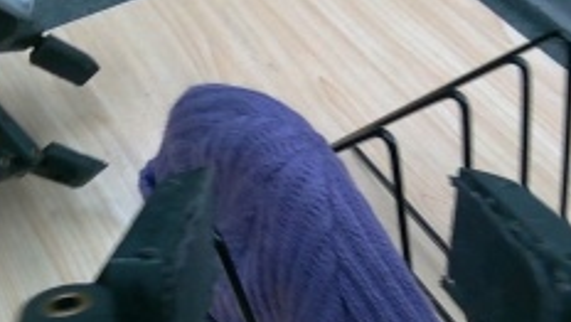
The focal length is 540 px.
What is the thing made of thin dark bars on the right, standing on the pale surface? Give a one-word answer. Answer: Rack
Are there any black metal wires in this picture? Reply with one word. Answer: Yes
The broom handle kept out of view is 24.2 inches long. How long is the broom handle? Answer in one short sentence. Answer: The broom handle is 24.2 inches long.
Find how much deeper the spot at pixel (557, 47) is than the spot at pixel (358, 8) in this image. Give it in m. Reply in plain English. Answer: Close to 0.868 meters.
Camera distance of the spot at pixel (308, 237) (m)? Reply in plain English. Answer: About 0.147 meters.
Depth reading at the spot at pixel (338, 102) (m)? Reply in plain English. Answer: Close to 0.409 meters.
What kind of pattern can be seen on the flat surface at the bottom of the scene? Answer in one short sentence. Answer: It has a light wood-grain pattern.
